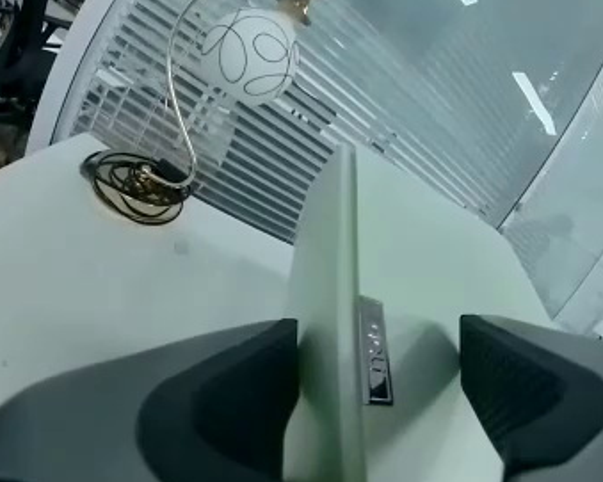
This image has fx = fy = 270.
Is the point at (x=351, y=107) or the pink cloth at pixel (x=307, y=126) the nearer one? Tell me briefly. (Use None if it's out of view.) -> None
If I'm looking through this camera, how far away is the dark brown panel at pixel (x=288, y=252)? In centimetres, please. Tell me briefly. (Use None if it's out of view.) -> None
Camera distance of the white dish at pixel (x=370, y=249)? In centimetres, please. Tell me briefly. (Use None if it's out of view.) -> None
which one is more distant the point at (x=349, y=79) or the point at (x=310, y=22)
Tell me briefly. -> The point at (x=349, y=79) is the more distant one.
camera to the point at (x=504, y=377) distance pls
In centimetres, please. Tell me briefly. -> That's 6 cm.
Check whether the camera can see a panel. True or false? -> true
